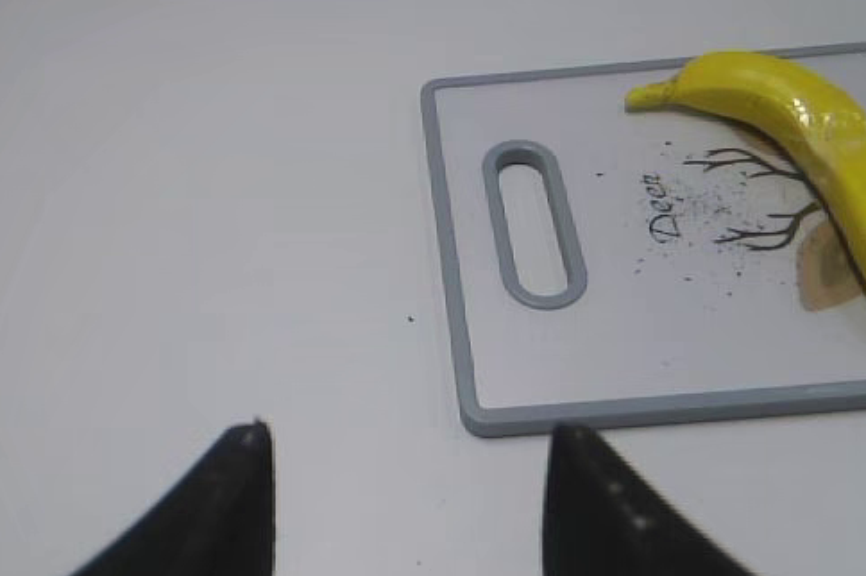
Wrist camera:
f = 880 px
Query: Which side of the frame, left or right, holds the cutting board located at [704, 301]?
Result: right
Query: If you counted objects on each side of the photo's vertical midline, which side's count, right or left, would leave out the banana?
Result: left
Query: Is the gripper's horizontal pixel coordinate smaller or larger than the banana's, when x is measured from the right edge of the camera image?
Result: larger
